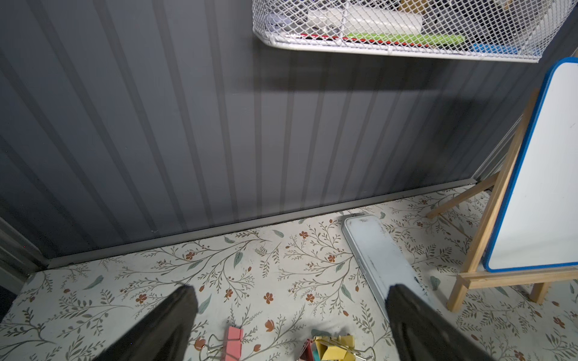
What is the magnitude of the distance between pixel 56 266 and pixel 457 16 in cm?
72.5

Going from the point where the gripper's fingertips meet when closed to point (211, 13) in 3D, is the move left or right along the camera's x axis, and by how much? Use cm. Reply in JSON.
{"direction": "left", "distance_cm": 9.7}

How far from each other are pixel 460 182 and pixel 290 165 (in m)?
0.612

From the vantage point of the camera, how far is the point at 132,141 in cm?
31.5

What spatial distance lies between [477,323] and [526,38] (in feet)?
1.365

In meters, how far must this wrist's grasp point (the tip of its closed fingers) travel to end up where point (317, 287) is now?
0.317

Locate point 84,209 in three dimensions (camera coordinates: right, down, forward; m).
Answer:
(-0.362, 0.049, 0.359)

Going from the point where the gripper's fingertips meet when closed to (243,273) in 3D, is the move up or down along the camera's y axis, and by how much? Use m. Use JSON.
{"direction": "down", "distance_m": 0.115}

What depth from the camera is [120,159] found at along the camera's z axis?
0.326m

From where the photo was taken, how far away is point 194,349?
0.979 feet

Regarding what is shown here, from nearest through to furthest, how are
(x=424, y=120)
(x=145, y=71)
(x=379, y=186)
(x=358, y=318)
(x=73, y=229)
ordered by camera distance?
(x=145, y=71), (x=358, y=318), (x=73, y=229), (x=424, y=120), (x=379, y=186)

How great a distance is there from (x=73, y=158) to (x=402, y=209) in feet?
2.222

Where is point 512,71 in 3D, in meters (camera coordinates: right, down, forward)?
(0.504, -0.230, 0.456)

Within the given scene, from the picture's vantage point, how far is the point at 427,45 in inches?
8.69

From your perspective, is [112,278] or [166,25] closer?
[166,25]

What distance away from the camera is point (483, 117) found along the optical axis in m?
0.524

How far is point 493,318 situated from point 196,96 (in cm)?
61.7

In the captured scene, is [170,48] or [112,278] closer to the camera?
[170,48]

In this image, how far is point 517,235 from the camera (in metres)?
0.321

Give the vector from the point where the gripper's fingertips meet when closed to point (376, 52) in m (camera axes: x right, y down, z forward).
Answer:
(0.088, -0.171, 0.108)

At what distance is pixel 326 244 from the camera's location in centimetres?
44.2

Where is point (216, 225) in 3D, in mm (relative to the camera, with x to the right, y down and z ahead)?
(-170, 100, 480)

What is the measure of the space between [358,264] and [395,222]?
0.548 ft

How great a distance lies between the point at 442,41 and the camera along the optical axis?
22.3cm

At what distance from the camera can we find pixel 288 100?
0.347 meters

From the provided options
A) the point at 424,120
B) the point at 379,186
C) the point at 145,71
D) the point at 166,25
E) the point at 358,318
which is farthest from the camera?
the point at 379,186
